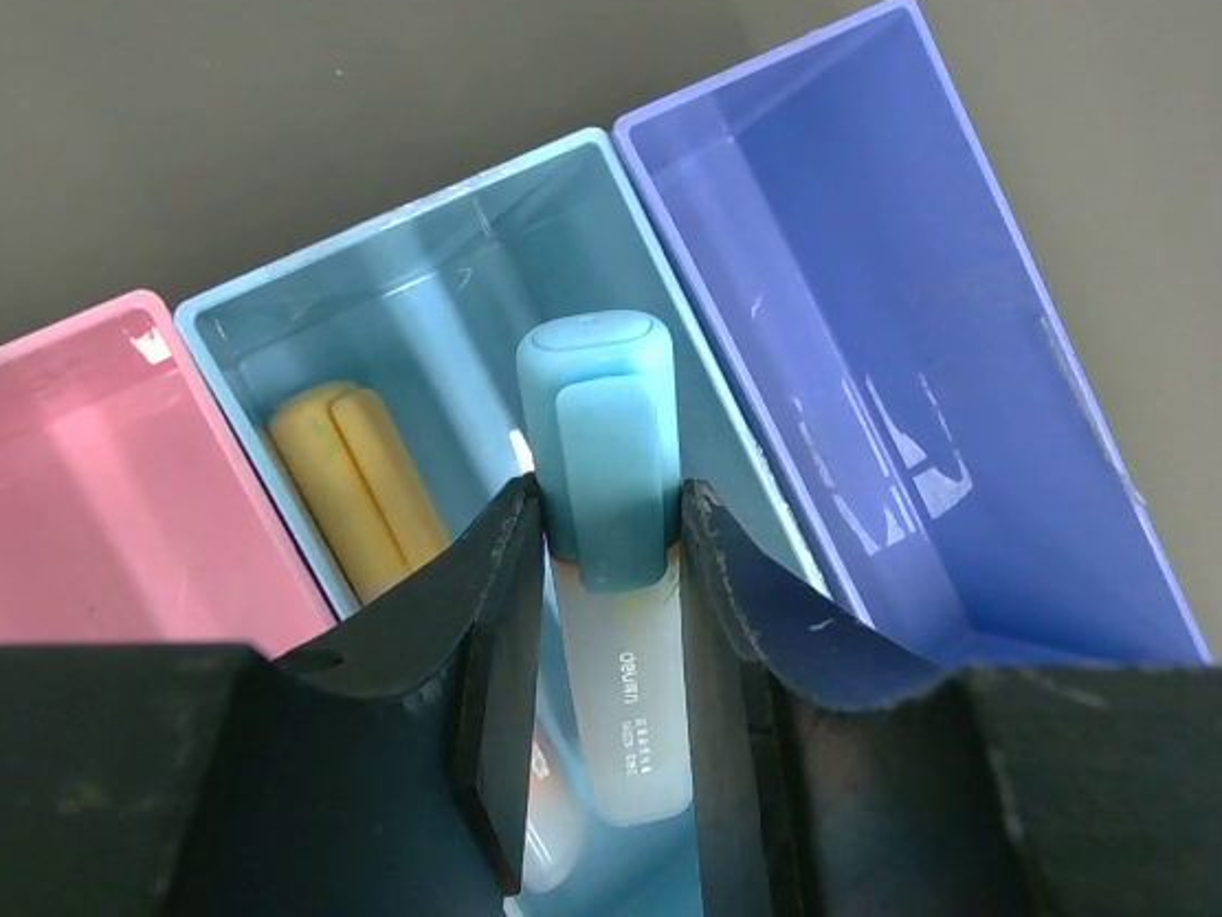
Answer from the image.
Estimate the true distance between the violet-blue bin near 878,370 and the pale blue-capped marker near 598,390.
12.7 centimetres
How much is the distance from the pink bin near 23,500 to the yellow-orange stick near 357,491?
6.8 centimetres
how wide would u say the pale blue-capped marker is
2.2 centimetres
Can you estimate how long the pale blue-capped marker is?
4.6 centimetres
